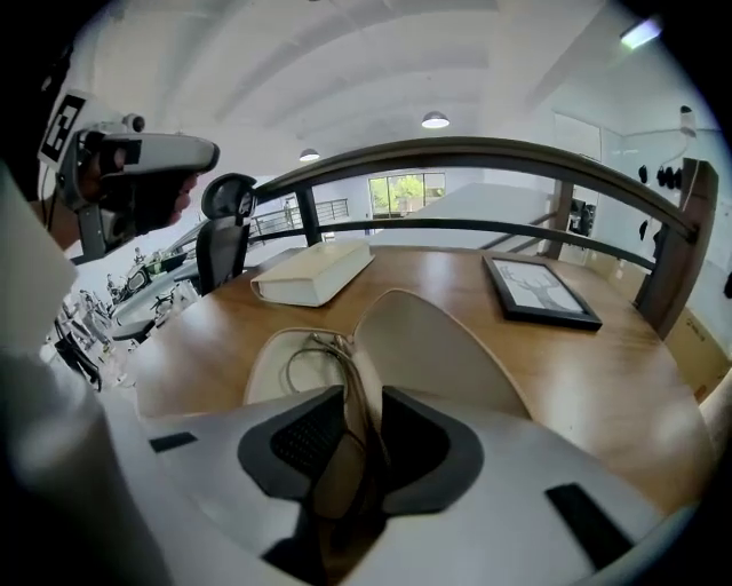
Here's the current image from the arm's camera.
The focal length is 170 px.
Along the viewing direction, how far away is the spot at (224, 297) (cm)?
34.8 centimetres
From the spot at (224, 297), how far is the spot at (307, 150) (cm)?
471.3 centimetres
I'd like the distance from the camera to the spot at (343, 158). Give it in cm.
43.6 centimetres
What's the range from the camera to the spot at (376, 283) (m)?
0.301 metres
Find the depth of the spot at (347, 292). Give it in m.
0.288 metres
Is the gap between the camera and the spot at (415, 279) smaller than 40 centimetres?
yes
